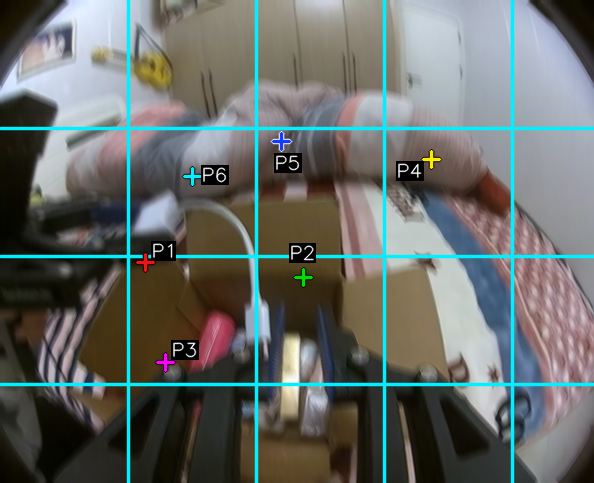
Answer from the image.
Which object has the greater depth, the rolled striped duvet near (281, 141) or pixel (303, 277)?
The rolled striped duvet near (281, 141)
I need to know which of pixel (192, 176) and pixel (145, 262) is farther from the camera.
Pixel (192, 176)
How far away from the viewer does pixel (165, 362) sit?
Approximately 6.5 inches
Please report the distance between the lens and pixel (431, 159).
Approximately 18.3 inches
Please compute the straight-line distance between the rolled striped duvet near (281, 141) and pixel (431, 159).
Approximately 15.9 inches
